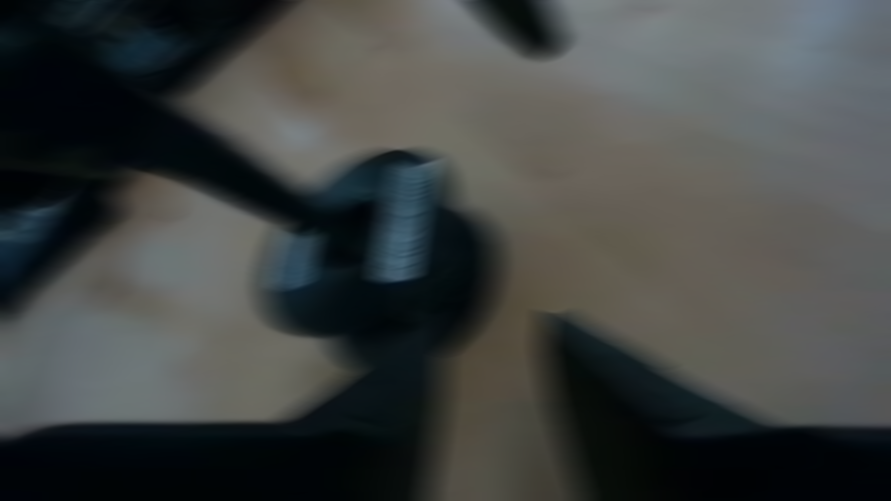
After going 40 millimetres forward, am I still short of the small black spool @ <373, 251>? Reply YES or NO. NO.
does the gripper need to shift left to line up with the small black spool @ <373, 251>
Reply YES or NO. YES.
